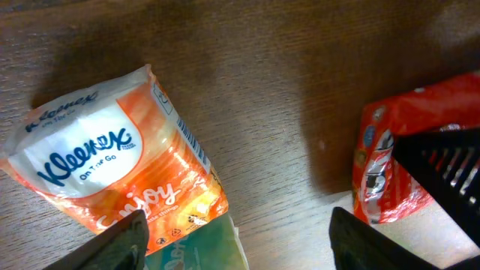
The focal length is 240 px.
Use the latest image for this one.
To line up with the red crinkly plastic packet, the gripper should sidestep right.
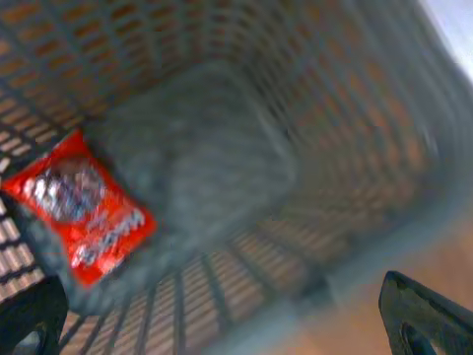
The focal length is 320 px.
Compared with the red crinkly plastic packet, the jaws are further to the right in the image.
